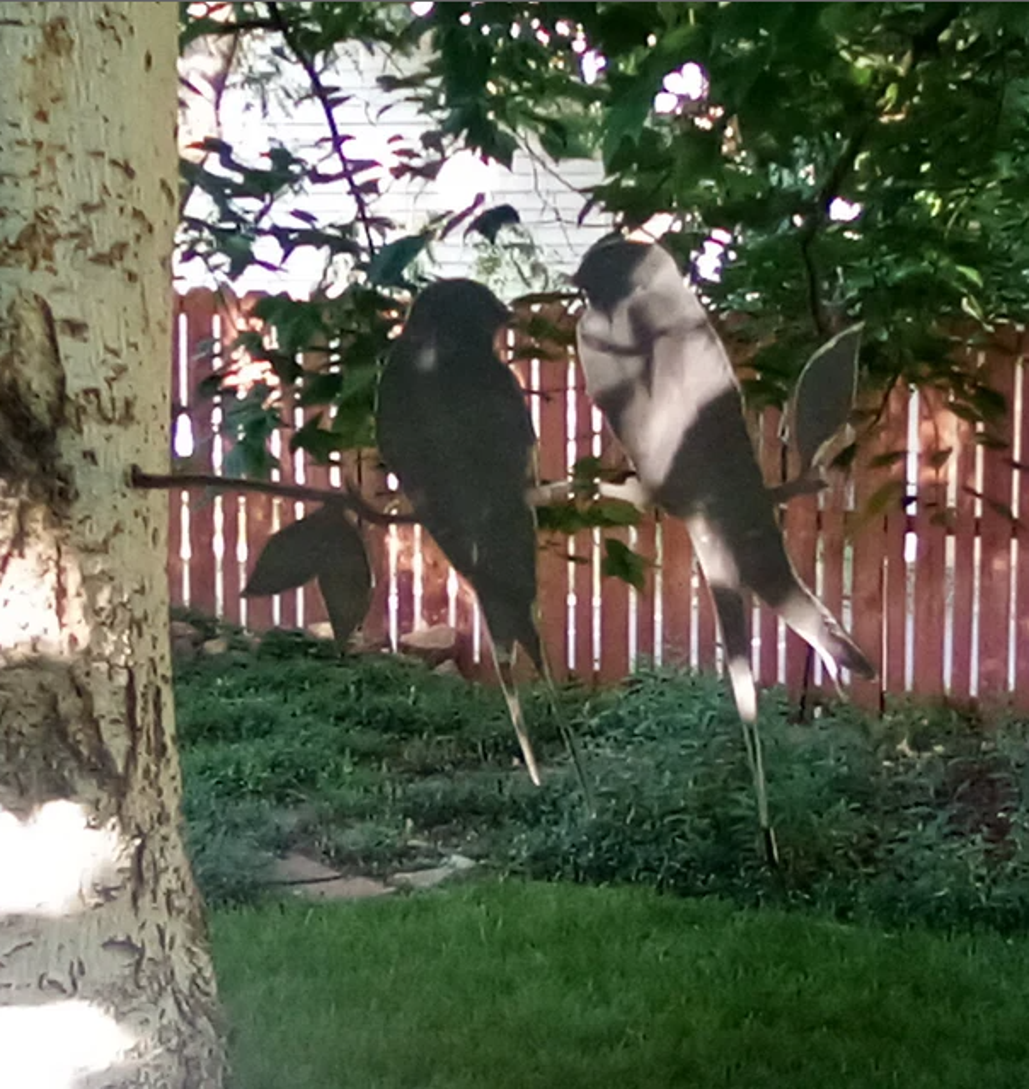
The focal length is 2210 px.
### Longest side of the metal leaf cutout at pixel (823, 399) — how long? Answer in a sentence.
It measures roughly 0.054 metres.

### How much does the metal bird silhouette at pixel (697, 457) measure along its longest side? Tell me briefly.
Somewhere around 0.222 metres.

### Tell me the distance between the camera and the metal leaf cutout at pixel (823, 399). Tell me briefly.
About 0.758 metres from the camera.

### how far the metal leaf cutout at pixel (823, 399) from the metal bird silhouette at pixel (697, 457)
Answer in a sentence.
I get 0.047 metres.

